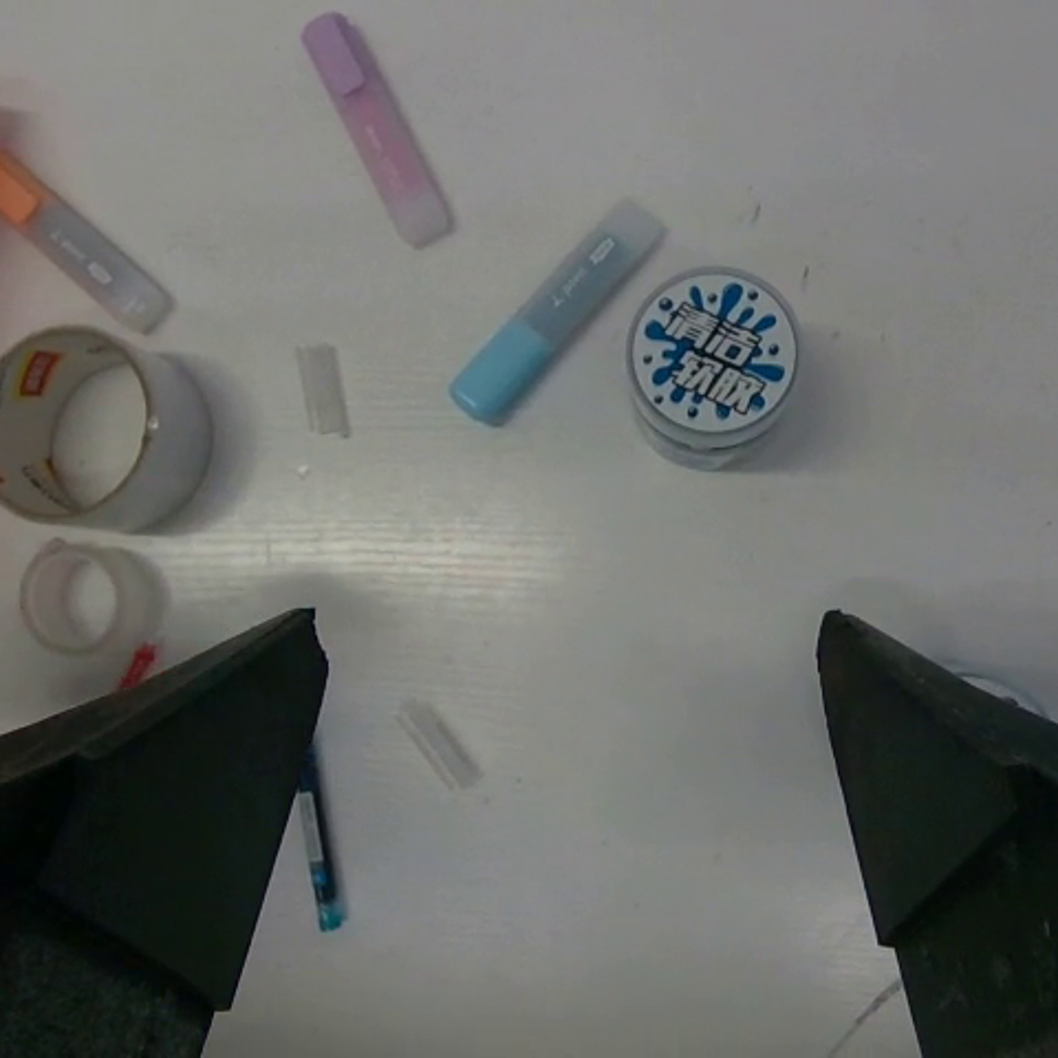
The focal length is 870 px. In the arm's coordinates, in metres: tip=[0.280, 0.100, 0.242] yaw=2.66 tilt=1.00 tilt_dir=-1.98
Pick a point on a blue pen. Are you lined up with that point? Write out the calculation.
Blue pen: at (516, 358)
Spot straight below the gripper: (653, 630)
Offset right in the image ≈ -0.056 m
Offset up in the image ≈ 0.116 m
Image right, in the arm's axes = (cos(yaw), sin(yaw)) = (cos(2.66), sin(2.66)) = (-0.886, 0.463)
Image up, in the arm's axes = (-sin(yaw), cos(yaw)) = (-0.463, -0.886)
Move = offset right × image right + offset up × image up = -0.056 × (-0.886, 0.463) + 0.116 × (-0.463, -0.886) = (-0.004, -0.129) m
New position = tip + move = (0.280, 0.100) + (-0.004, -0.129) = (0.276, -0.029) m
Length of the move = √((-0.004)² + (-0.129)²) = 0.129 m
Lined up (within 0.02 m)? 0.129 ≥ 0.02, so no
